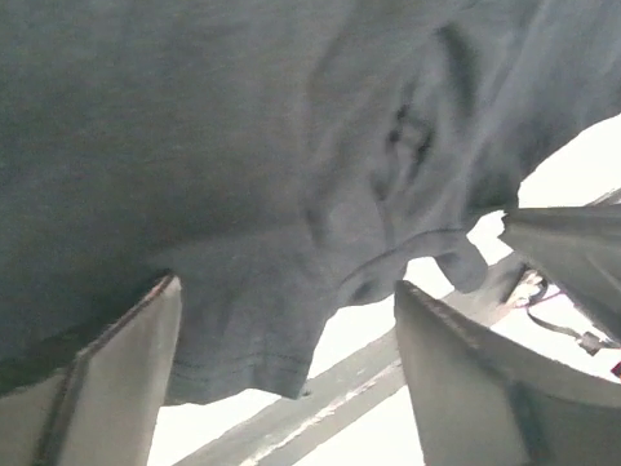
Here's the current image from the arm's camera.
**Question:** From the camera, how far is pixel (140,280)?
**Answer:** 13.7 centimeters

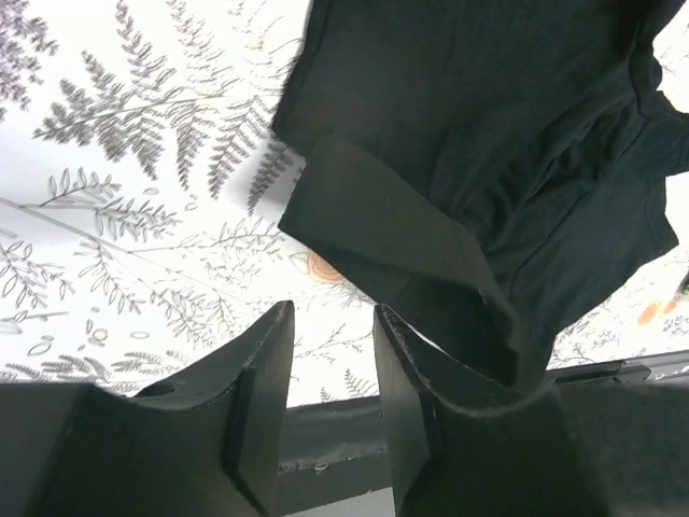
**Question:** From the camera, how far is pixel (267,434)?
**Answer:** 9.8 centimeters

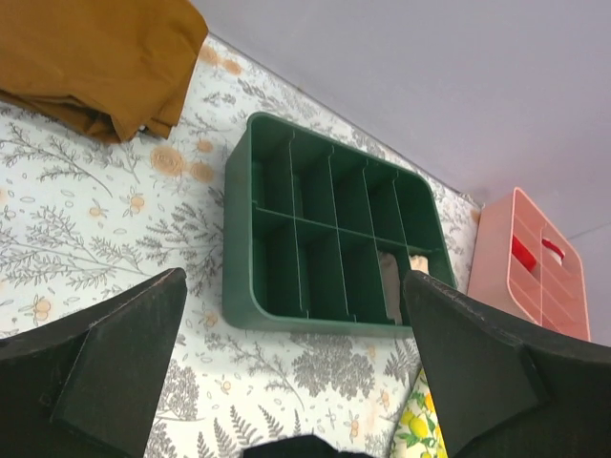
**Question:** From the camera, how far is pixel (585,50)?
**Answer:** 52.1 centimeters

